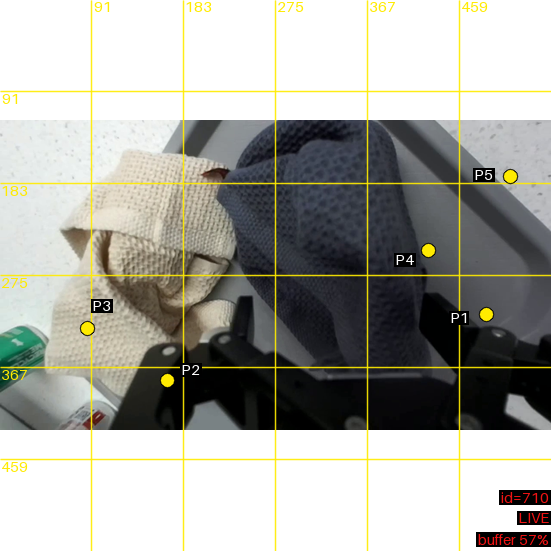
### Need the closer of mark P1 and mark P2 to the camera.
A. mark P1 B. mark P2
B. mark P2

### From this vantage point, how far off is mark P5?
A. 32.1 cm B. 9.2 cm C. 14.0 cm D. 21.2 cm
D. 21.2 cm

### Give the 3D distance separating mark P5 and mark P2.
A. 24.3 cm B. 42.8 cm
A. 24.3 cm

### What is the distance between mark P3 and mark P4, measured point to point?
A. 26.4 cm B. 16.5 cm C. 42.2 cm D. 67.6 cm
A. 26.4 cm

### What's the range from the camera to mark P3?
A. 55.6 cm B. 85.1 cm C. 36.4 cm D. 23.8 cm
D. 23.8 cm

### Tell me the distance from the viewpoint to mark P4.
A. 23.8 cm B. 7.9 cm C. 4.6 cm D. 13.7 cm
A. 23.8 cm

